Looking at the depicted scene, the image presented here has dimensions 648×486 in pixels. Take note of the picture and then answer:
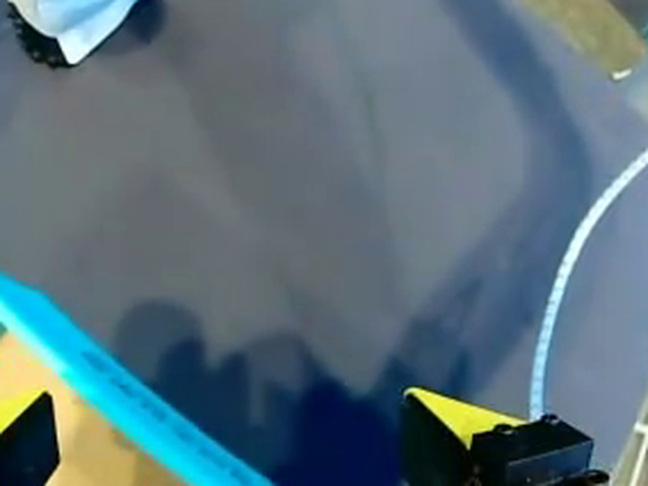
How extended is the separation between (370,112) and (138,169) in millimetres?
224

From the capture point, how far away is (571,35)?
5.682 feet

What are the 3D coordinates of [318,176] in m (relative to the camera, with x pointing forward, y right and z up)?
(0.423, -0.005, 0.058)

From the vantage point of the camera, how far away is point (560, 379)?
0.45 m

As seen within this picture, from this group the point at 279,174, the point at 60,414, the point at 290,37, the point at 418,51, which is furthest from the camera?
the point at 418,51

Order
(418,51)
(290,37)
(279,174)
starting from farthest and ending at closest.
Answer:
1. (418,51)
2. (290,37)
3. (279,174)

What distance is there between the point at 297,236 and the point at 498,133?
10.06 inches

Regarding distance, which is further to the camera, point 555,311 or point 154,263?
point 555,311

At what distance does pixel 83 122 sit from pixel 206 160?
0.12 metres

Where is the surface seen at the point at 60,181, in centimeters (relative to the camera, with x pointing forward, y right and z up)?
(36.1, -22.0, 5.1)

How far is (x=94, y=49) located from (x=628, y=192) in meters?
0.65

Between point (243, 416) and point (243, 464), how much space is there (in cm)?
3.9

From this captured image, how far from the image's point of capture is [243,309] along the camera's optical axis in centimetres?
37.9

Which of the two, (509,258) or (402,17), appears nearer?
(509,258)

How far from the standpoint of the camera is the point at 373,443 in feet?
1.25

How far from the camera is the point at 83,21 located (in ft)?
1.18

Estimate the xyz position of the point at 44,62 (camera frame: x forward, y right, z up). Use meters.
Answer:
(0.377, -0.259, 0.171)

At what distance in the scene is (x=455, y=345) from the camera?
1.381 ft

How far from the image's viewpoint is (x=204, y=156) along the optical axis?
1.312ft

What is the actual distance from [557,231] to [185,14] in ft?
1.48

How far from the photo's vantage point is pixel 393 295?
41.6 cm

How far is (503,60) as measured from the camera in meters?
0.52

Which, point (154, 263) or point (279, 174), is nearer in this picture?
point (154, 263)
